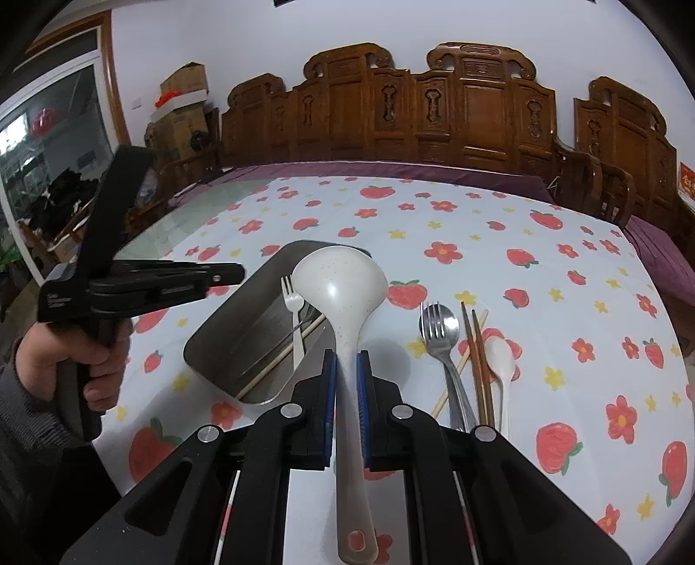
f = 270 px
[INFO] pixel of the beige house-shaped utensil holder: Not in frame.
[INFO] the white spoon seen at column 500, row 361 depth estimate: 21 centimetres.
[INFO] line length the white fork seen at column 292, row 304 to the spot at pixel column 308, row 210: 30 centimetres.
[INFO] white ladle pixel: column 341, row 287
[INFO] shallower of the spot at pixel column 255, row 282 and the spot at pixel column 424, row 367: The spot at pixel column 424, row 367.
